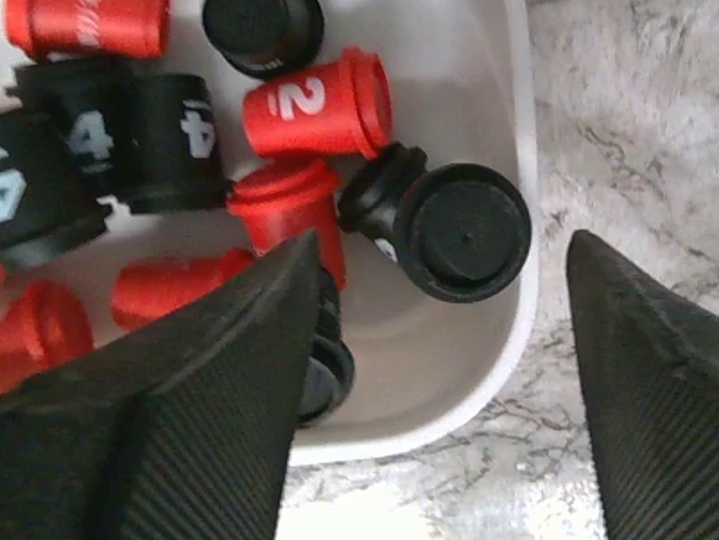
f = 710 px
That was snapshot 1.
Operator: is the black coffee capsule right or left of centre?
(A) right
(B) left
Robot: B
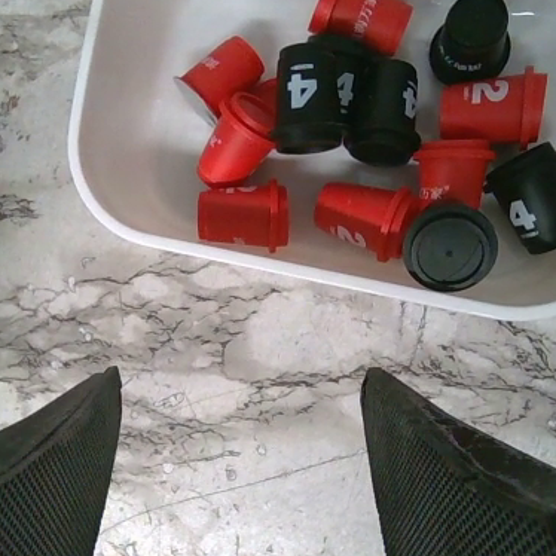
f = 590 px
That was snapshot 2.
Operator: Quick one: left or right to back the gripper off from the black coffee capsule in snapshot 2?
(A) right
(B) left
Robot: B
